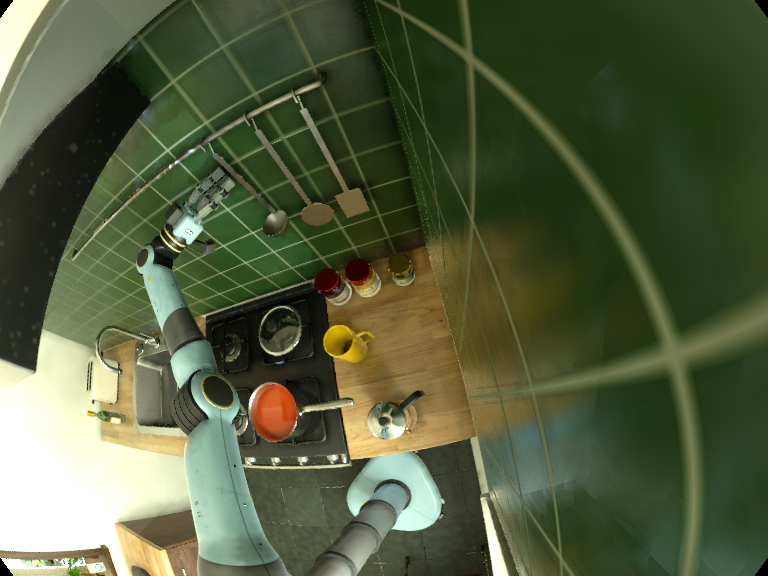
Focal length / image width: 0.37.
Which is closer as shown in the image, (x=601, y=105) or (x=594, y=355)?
(x=601, y=105)

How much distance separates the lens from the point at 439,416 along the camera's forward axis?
0.72m

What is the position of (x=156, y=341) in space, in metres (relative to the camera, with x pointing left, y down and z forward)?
(1.086, 0.255, 1.029)

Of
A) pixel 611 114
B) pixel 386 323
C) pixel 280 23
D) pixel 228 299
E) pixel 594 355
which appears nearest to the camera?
pixel 611 114

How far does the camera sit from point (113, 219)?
48.1 cm

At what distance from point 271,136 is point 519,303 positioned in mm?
530

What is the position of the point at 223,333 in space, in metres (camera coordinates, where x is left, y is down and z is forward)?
(0.629, 0.178, 0.977)

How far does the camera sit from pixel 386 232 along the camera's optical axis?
825 millimetres

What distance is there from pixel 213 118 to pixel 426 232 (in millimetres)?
540

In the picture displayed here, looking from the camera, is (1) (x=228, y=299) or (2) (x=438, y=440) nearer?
(2) (x=438, y=440)

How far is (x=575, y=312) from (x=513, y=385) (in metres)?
0.12

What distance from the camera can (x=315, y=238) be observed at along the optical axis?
78.3cm

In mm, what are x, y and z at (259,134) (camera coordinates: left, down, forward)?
(219, -270, 414)

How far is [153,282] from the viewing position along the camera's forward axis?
0.40 metres

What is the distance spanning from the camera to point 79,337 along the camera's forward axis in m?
0.98

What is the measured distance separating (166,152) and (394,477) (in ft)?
5.11

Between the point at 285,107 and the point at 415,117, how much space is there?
0.992 ft

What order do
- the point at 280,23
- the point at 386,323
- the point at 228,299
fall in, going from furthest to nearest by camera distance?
the point at 228,299 > the point at 386,323 > the point at 280,23

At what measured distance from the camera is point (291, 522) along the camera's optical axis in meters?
1.41

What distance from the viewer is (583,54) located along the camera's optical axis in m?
0.03

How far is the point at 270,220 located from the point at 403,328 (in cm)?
48.6

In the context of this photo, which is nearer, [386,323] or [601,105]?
[601,105]

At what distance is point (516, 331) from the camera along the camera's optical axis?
0.14m
